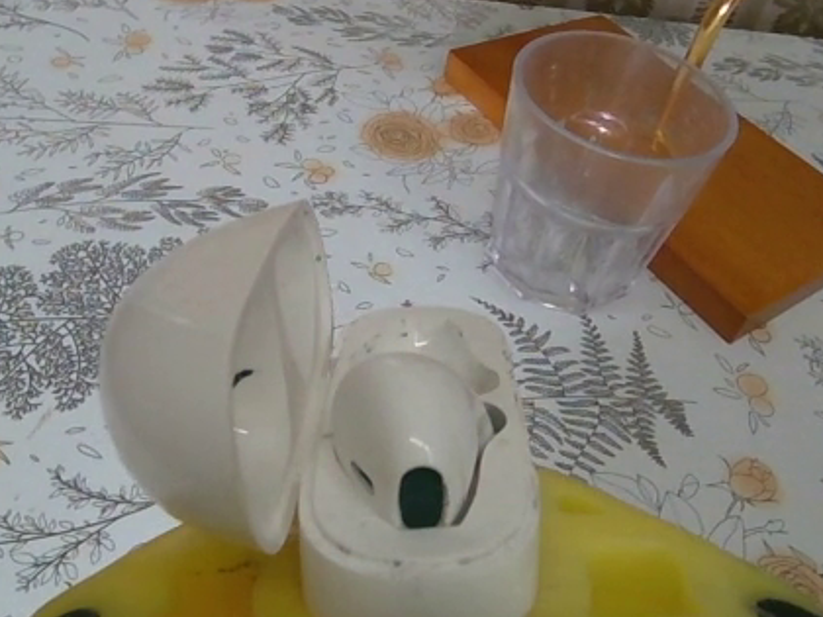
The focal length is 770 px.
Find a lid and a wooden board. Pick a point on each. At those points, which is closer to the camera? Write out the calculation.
Lid: at (216, 353), depth ≈ 5.7 cm
Wooden board: at (773, 228), depth ≈ 35.2 cm
Depths: 5.7 < 35.2
Closer: lid
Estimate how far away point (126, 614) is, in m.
0.061
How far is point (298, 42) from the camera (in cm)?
44.0
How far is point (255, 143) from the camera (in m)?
0.370
